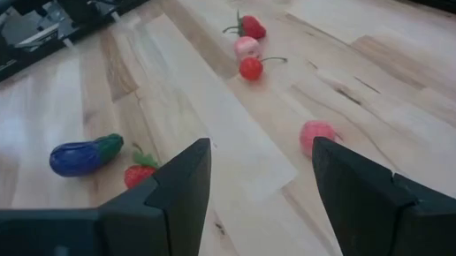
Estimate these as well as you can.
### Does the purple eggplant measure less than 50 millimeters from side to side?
Yes

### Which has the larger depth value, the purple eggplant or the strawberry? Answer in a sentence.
It would be the strawberry.

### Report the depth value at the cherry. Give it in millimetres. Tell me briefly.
304 millimeters or so.

